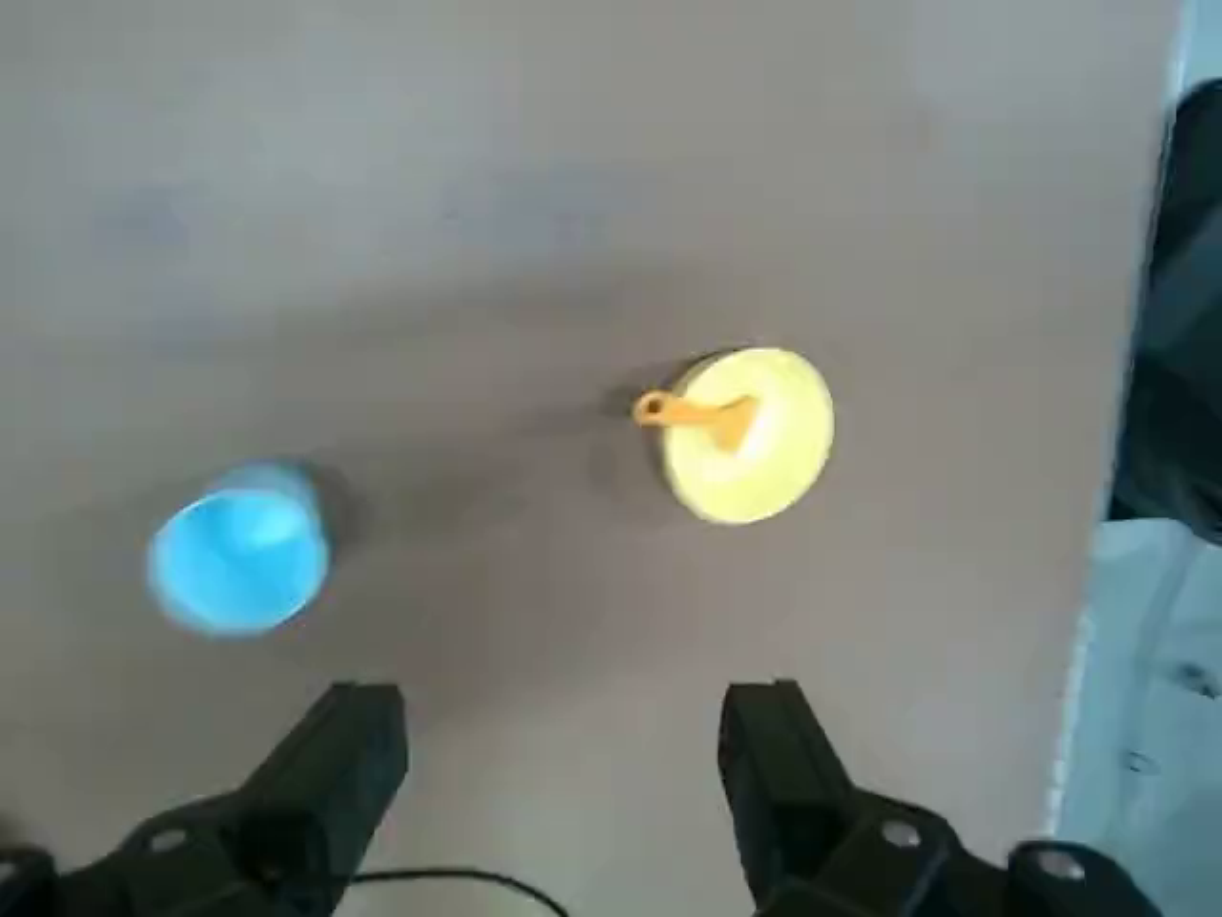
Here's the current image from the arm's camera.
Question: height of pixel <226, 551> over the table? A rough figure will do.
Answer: Its height is 2 centimeters.

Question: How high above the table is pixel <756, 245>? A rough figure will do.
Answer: It's 0 centimeters up.

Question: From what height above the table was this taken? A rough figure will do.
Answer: The camera is at 46 centimeters.

